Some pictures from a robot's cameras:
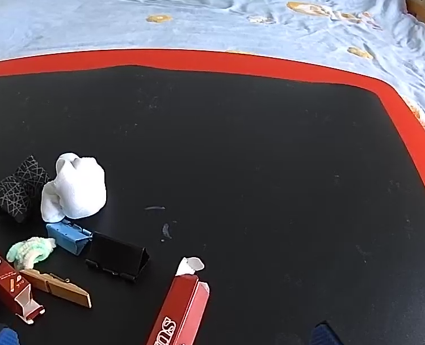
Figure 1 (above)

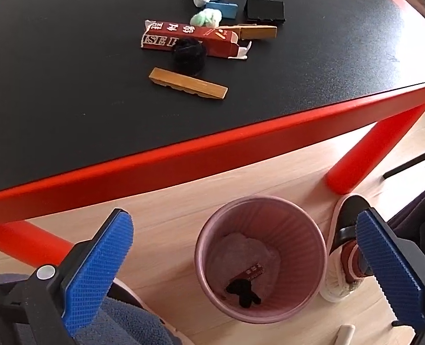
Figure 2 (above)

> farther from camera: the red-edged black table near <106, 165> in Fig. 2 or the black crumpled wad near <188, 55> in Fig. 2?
black crumpled wad
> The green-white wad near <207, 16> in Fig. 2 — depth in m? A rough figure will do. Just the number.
0.21
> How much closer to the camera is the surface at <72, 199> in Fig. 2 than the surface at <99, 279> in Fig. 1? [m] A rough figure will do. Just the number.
0.04
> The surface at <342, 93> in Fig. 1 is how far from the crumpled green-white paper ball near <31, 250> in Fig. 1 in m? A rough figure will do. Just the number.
0.42
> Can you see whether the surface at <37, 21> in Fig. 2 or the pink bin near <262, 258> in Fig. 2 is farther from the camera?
pink bin near <262, 258> in Fig. 2
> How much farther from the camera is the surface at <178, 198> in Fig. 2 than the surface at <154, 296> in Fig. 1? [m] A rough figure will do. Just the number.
0.43
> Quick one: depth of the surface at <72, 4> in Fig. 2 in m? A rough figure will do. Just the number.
0.24
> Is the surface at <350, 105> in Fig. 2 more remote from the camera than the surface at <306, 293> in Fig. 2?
No
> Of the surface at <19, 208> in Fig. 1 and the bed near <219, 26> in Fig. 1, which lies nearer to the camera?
surface at <19, 208> in Fig. 1
